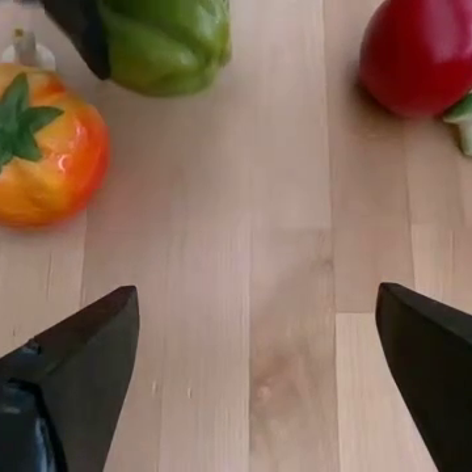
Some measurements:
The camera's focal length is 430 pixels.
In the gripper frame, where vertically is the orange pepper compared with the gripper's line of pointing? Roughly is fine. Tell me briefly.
Go 30 mm up.

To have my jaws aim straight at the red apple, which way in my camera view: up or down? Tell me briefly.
Up, in the camera frame.

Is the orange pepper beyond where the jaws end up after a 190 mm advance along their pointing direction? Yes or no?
no

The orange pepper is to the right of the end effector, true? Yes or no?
no

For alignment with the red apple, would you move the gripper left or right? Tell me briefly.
The answer is right.

